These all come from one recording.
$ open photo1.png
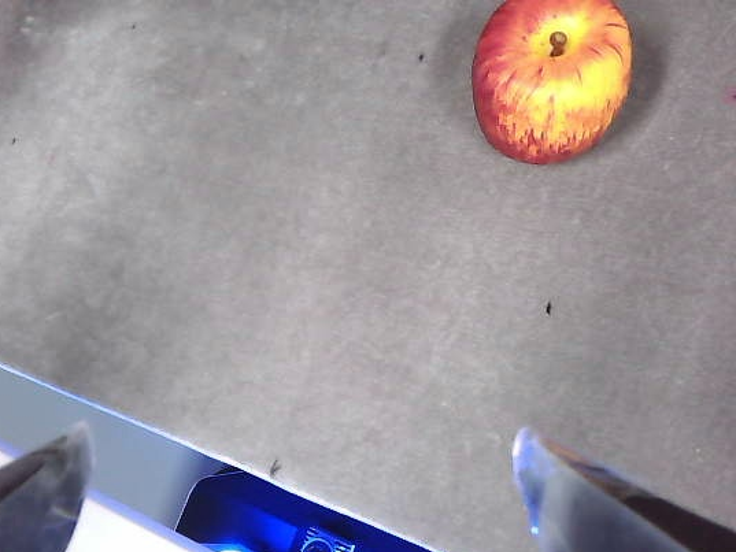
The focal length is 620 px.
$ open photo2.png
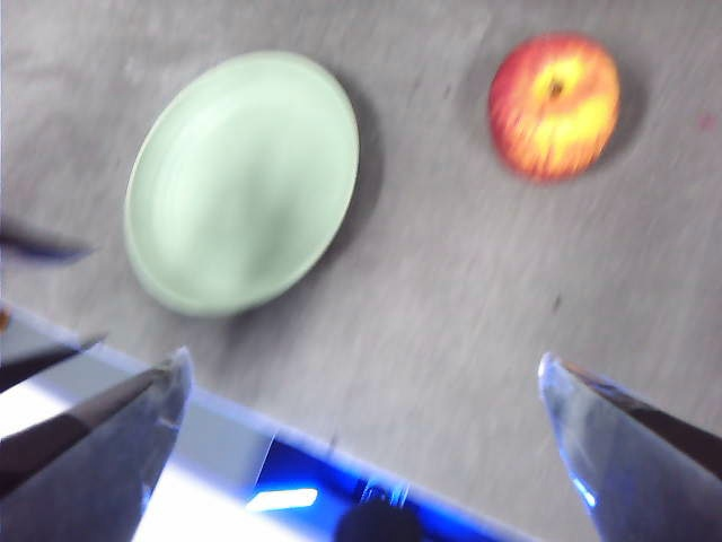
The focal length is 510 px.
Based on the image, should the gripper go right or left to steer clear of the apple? left
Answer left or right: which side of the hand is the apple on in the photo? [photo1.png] right
